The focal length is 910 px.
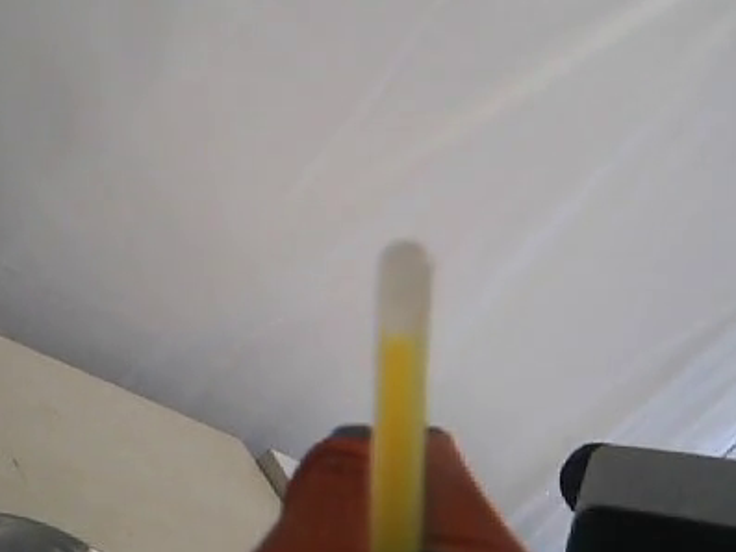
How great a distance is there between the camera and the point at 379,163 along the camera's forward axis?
116.5 centimetres

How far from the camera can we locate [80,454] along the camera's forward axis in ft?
2.645

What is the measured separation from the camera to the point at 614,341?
1.848 metres

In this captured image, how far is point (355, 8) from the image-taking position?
993mm

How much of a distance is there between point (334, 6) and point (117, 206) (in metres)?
0.319

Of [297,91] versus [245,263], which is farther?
[245,263]

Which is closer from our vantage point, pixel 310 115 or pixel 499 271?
pixel 310 115

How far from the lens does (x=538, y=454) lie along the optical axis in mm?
1984

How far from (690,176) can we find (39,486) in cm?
126.0

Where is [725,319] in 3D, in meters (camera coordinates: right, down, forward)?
(0.818, 0.099, 2.087)

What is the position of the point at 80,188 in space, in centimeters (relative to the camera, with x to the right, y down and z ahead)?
(-29.7, -9.1, 95.0)

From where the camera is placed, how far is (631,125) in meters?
1.410

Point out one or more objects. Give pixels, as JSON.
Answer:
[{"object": "stick", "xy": [399, 382]}]

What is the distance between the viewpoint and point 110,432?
2.929 feet

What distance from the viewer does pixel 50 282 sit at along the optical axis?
100.5 centimetres

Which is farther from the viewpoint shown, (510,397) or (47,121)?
(510,397)

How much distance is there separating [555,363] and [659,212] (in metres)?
0.358

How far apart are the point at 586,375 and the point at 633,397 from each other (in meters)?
0.261
